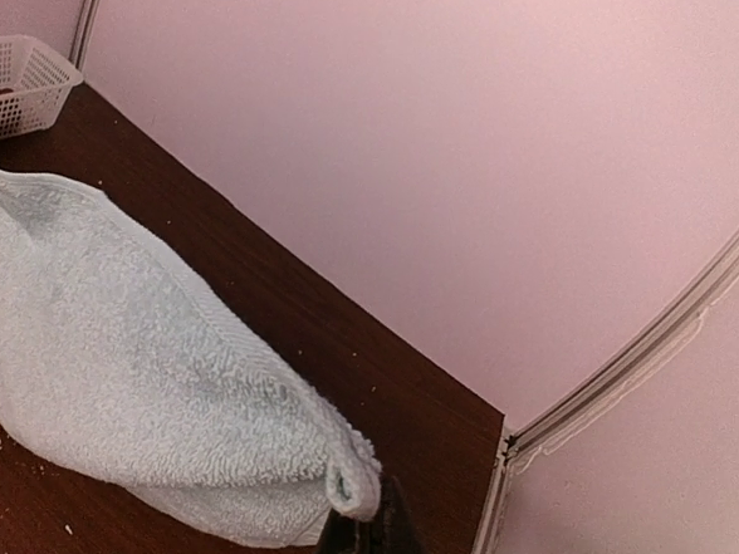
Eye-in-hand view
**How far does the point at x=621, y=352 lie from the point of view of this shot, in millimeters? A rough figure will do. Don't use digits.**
five hundred thirty-five millimetres

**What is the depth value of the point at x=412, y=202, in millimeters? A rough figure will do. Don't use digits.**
five hundred eighty-five millimetres

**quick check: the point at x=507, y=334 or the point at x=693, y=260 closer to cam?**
the point at x=693, y=260

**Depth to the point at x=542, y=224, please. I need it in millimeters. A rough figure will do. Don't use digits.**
five hundred twenty-five millimetres

